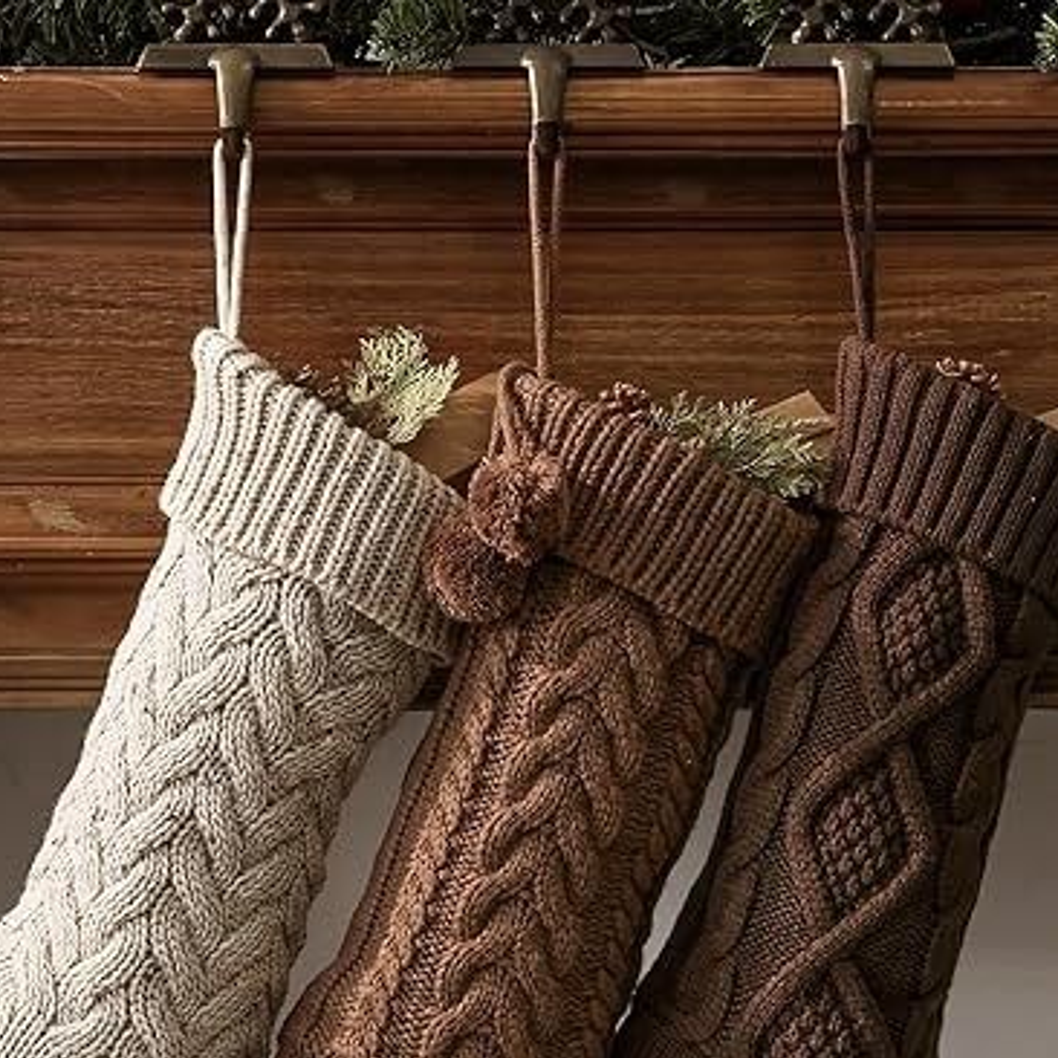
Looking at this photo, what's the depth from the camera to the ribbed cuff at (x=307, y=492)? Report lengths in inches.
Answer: Roughly 54.6 inches from the viewpoint.
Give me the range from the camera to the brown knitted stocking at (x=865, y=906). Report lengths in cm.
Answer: About 138.4 centimeters from the camera.
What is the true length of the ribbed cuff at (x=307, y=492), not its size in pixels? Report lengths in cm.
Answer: Roughly 14.6 centimeters.
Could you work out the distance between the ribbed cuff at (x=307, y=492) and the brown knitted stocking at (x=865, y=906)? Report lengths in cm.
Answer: I'd say 27.3 centimeters.
